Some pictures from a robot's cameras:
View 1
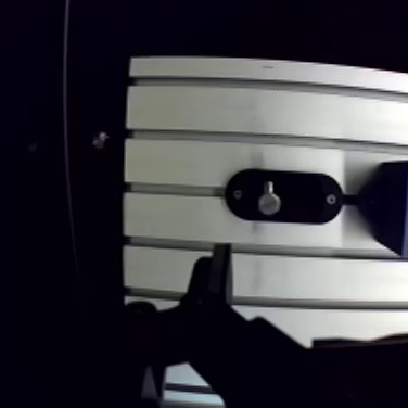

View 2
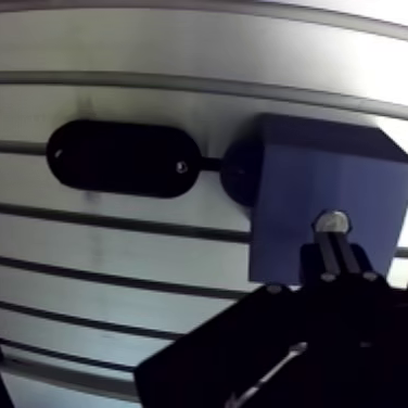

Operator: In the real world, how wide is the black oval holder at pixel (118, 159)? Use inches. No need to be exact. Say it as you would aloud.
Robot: two inches
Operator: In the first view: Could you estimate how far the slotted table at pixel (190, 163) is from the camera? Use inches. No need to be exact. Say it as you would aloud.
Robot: fifteen inches
